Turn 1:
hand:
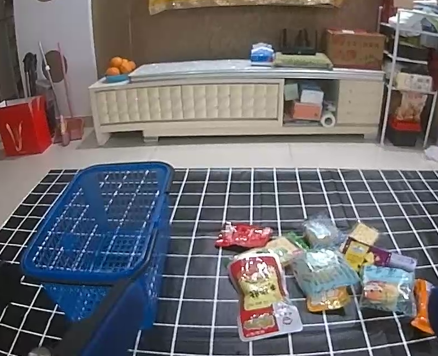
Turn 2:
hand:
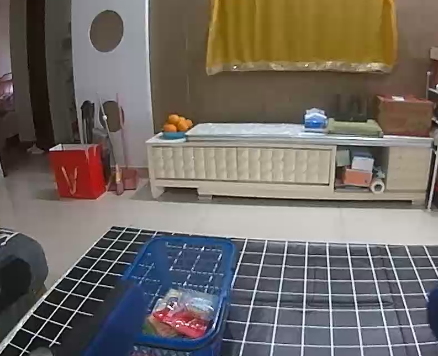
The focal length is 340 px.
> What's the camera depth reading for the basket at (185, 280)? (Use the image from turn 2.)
67cm
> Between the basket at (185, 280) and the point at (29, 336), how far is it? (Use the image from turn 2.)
36cm
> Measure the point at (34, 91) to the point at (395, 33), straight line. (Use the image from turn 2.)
376cm
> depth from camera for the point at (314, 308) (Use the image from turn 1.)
43cm
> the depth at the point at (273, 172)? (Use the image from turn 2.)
198cm
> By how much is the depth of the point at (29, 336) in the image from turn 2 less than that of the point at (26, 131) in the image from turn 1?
144cm
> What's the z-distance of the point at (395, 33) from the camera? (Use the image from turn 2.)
173cm
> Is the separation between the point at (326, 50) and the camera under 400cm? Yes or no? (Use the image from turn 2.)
Yes
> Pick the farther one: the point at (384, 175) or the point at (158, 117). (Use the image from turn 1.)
The point at (158, 117)
